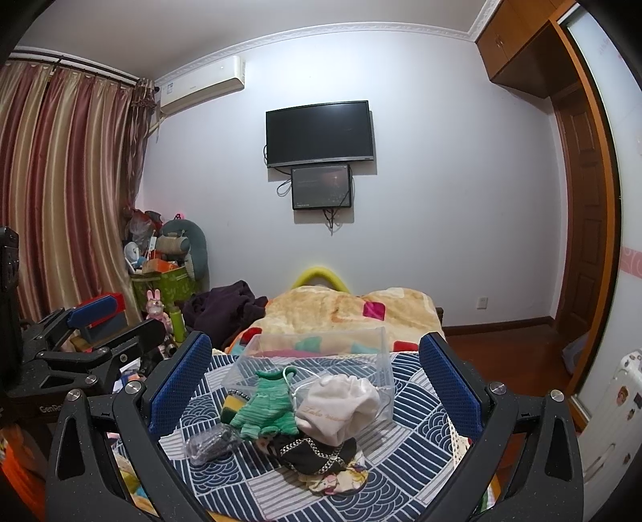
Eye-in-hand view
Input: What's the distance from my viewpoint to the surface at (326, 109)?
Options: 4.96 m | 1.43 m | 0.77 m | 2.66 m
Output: 1.43 m
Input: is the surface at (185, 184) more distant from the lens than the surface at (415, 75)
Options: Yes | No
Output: Yes
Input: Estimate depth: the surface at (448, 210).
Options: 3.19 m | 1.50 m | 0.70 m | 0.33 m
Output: 1.50 m
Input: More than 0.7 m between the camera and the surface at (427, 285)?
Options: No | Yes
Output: Yes
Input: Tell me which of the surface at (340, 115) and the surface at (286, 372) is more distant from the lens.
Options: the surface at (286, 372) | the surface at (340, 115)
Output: the surface at (340, 115)
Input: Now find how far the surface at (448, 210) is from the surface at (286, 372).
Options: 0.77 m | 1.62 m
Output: 1.62 m
